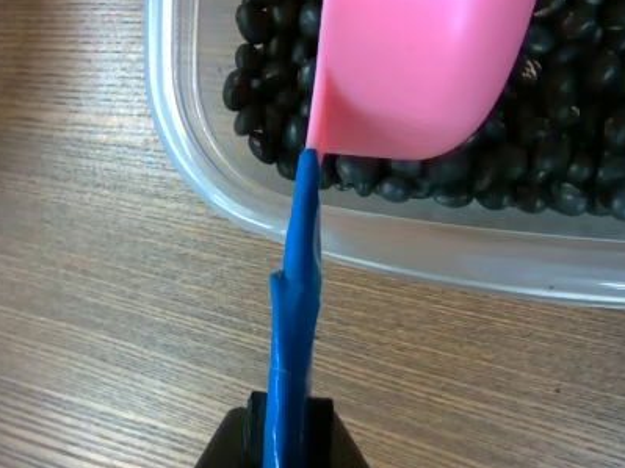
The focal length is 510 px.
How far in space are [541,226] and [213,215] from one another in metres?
0.117

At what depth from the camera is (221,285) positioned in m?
0.199

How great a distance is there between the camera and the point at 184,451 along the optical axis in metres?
0.213

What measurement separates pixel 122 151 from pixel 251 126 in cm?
9.6

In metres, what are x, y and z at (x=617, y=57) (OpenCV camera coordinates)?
(0.074, -0.043, 0.128)

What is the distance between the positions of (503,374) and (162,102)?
138 millimetres

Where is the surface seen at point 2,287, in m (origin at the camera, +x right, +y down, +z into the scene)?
(-0.148, 0.025, 0.232)

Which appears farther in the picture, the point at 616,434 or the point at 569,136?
the point at 616,434

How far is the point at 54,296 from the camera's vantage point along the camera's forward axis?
224 mm

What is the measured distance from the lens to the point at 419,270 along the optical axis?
0.357 ft

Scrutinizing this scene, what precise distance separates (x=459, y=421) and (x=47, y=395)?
0.185 meters

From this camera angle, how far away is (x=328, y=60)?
11.2 cm

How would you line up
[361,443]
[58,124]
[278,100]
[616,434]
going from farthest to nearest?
[58,124] → [361,443] → [616,434] → [278,100]

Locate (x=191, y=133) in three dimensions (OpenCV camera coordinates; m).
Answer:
(-0.028, -0.023, 0.117)

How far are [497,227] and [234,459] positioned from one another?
0.291ft

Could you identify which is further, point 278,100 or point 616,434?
point 616,434

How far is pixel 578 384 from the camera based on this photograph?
0.167 m

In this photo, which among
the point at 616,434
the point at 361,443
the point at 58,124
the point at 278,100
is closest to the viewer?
the point at 278,100

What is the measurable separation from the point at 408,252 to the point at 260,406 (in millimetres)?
46

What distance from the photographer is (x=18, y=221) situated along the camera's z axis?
225 mm

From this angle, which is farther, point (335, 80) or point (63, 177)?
point (63, 177)

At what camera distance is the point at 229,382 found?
203mm

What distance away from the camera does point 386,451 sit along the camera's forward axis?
18.7 centimetres
